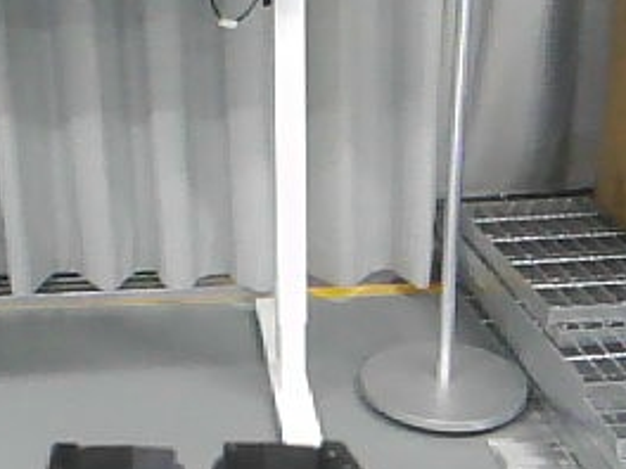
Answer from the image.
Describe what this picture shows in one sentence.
A white upright leg and a silver pole with a round base stand on a grey floor in front of a grey curtain, with metal grating on the right.
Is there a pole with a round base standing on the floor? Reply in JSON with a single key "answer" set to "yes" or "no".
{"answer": "yes"}
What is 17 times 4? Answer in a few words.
It's 68.
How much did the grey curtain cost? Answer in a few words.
Can't tell from the photo.
How far is the point at (442, 384) away from the spot at (484, 221) in m?
0.38
